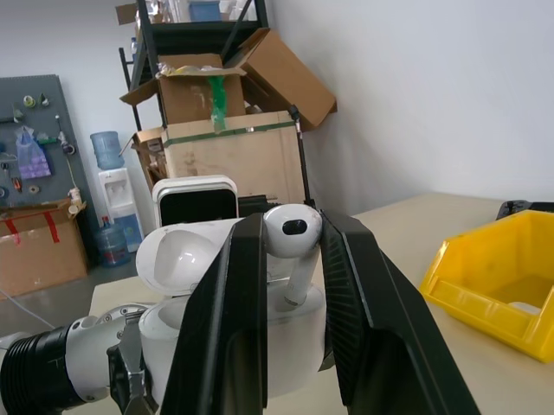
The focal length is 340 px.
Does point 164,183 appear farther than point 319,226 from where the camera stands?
Yes

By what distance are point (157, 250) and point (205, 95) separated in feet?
3.18

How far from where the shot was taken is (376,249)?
0.236 ft

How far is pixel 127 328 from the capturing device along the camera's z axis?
16.4 centimetres

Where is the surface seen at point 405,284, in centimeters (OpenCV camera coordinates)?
(2.6, 1.5, 6.6)

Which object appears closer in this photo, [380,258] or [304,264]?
[380,258]

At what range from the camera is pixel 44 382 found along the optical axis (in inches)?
8.17

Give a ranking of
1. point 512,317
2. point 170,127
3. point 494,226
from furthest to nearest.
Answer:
point 170,127, point 494,226, point 512,317

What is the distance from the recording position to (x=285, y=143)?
1.08 meters

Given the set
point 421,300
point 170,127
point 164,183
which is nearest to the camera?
point 421,300

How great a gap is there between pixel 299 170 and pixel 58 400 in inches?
37.74

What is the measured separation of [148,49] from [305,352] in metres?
1.17

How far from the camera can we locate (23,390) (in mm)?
206

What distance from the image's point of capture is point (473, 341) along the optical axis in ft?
1.02

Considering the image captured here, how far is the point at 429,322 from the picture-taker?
6.2cm

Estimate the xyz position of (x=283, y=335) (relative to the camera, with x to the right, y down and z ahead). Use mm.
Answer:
(3, 38, 100)

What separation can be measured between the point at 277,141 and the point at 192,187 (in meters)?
0.88

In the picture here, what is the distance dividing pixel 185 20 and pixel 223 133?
558 mm

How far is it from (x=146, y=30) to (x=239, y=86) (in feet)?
1.14

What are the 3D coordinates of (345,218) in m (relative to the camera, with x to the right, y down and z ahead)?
(0.019, 0.003, 0.089)

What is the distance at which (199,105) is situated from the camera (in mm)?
1005

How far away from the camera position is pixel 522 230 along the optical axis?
0.42 meters

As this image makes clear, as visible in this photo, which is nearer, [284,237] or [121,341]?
[284,237]
